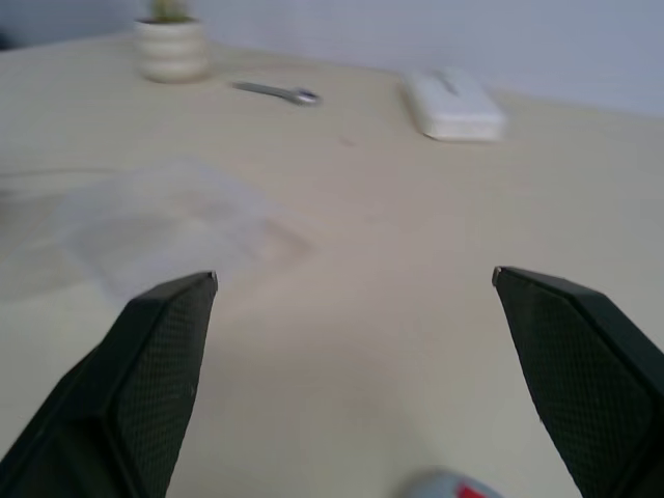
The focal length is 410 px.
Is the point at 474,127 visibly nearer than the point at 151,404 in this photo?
No

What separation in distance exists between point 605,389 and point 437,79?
532mm

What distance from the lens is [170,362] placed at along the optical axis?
73mm

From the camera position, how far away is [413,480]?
145 mm

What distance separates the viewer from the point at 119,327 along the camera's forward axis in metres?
0.068

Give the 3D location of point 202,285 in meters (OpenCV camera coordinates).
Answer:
(-0.028, 0.009, 0.094)

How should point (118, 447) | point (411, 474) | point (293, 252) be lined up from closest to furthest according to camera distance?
point (118, 447) → point (411, 474) → point (293, 252)

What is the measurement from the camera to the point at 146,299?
0.245 feet

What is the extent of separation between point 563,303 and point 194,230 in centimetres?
26.3

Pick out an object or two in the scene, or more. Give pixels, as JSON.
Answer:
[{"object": "grey lid", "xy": [448, 486]}]

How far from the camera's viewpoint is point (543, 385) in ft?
0.265

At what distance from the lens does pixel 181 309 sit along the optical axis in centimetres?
7.8

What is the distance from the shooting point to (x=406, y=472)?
0.146 meters

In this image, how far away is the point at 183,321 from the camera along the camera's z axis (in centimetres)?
7.9

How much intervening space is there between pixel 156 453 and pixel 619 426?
0.073 meters

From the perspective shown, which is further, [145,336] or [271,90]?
[271,90]

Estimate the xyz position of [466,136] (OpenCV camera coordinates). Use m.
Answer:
(0.157, -0.119, 0.441)

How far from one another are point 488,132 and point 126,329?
456 millimetres
